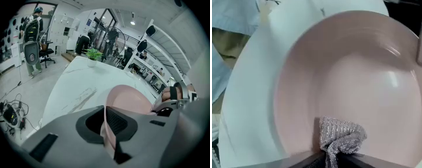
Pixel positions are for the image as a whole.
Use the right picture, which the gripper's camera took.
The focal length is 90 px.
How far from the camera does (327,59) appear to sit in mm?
115

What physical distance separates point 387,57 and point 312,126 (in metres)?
0.149

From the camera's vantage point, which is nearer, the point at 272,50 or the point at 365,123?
the point at 365,123

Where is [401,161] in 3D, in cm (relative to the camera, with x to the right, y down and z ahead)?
(14.5, 12.7, 6.8)

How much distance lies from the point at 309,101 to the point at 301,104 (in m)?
0.011

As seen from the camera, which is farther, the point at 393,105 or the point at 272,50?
the point at 272,50

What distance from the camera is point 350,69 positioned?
11.5 cm

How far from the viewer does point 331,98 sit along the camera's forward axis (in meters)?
0.111

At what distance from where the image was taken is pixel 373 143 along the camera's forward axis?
0.292 feet

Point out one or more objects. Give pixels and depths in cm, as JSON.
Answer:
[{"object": "scrubber", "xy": [335, 144], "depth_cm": 8.1}]

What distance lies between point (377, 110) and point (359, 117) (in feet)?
0.100

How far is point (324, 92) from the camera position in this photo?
0.113m

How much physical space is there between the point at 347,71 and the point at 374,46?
0.058 metres

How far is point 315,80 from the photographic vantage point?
0.114m

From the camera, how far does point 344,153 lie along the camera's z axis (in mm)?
73

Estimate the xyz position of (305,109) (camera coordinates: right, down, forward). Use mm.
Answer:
(-15, 31, 106)

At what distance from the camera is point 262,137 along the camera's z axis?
0.110 meters
